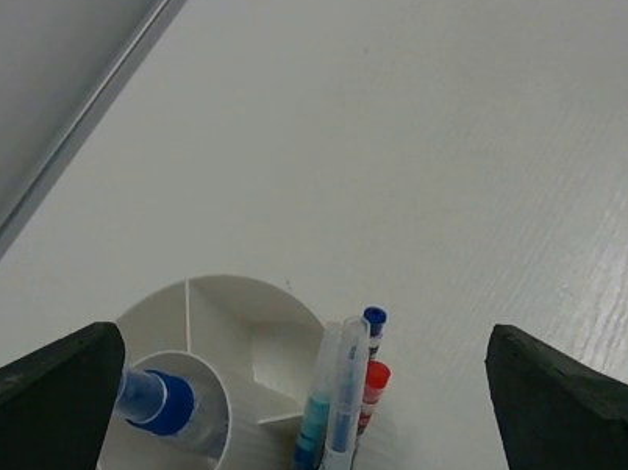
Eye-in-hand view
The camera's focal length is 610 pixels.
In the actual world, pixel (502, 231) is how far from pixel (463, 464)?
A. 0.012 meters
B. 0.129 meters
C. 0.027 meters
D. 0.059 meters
B

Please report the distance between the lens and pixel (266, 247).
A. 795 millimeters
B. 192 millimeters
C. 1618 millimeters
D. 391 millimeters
D

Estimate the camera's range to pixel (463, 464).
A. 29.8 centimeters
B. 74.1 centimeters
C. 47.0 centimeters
A

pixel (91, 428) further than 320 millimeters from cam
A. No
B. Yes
A

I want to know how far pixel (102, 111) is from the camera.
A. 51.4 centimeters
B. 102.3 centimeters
A

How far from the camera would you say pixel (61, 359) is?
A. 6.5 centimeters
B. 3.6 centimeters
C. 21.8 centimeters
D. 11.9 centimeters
D

